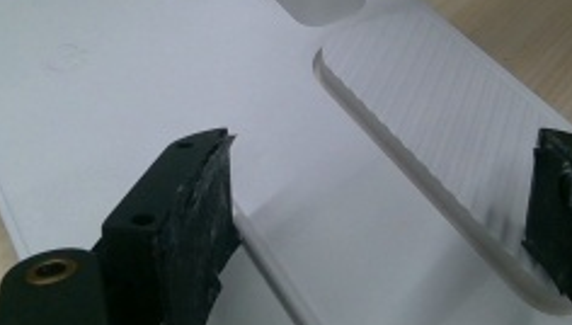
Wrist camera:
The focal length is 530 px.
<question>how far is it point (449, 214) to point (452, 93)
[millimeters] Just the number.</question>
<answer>32</answer>
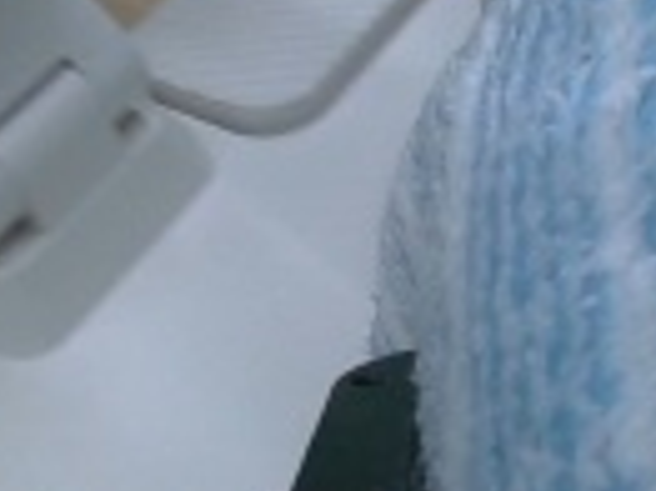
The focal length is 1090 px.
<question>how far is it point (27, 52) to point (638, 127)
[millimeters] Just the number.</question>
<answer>110</answer>
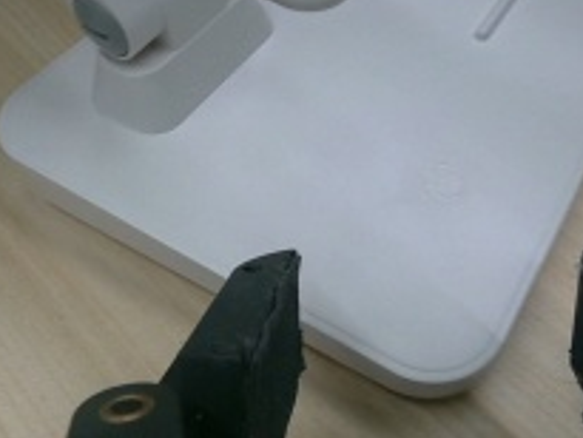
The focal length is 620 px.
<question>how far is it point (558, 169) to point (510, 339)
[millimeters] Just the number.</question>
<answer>40</answer>
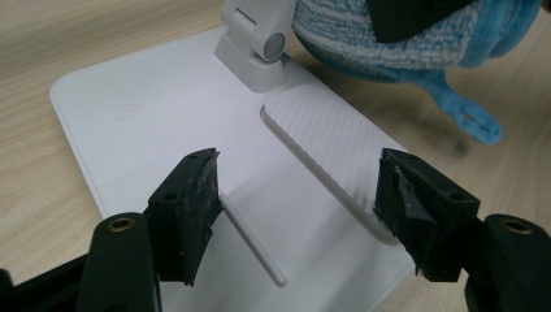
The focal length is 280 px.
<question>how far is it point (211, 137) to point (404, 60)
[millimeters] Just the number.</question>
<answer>89</answer>
